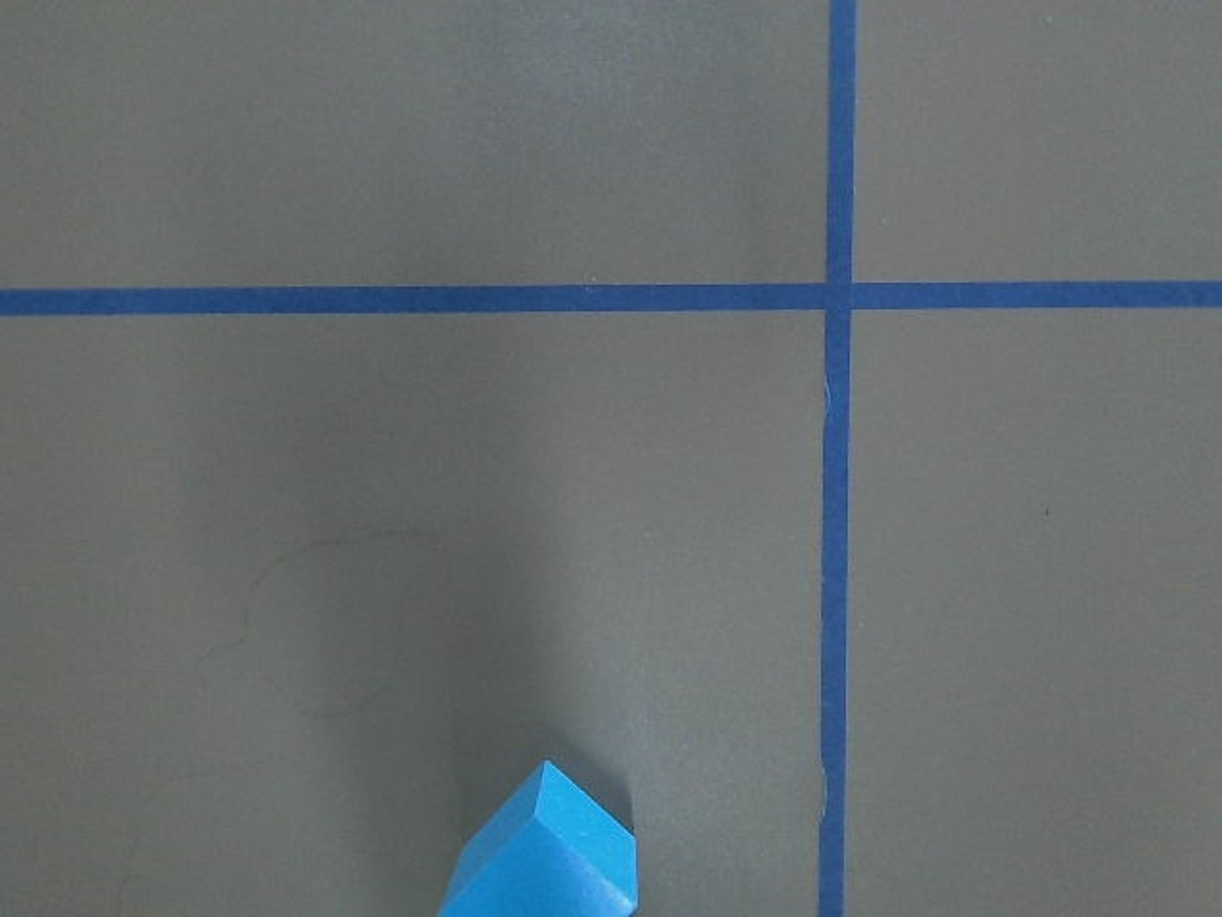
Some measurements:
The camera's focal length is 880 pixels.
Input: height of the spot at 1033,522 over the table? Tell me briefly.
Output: Its height is 0.0 centimetres.
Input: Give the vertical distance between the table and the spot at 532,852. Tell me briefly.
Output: It's 5.9 centimetres up.
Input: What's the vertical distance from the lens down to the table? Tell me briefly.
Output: The camera is at 34.9 centimetres.
